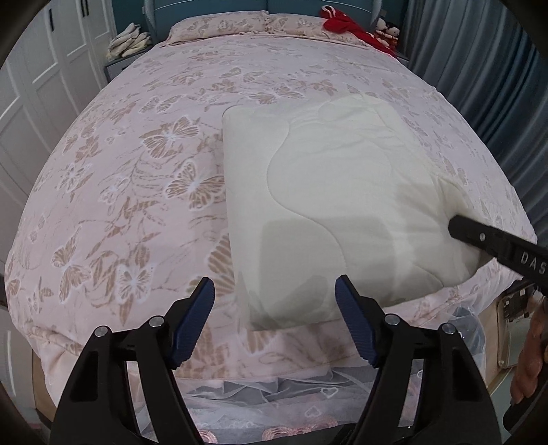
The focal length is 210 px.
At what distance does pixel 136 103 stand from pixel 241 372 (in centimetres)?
73.0

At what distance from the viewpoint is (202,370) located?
197 mm

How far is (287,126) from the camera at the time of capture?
0.671ft

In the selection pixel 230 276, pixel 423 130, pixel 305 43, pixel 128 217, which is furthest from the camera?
pixel 305 43

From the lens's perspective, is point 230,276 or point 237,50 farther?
point 237,50

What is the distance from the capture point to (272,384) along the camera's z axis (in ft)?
0.657

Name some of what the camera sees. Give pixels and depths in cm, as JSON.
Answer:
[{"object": "bed", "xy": [136, 191], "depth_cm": 31.4}]

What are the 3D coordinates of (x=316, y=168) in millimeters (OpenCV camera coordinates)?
(36, -45, 170)

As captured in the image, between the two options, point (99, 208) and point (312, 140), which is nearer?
point (312, 140)

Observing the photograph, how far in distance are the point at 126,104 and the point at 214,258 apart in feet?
2.049

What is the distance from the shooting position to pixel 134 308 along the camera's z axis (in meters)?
0.217

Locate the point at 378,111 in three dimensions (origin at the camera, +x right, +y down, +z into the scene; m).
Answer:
(0.126, -0.134, 0.207)

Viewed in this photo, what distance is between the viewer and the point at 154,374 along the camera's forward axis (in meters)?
0.044

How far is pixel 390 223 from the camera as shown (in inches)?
5.55

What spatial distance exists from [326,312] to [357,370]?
0.167 m

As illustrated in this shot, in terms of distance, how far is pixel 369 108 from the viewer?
0.210 m

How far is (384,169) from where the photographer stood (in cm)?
16.1

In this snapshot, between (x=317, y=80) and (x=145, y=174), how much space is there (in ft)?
1.879
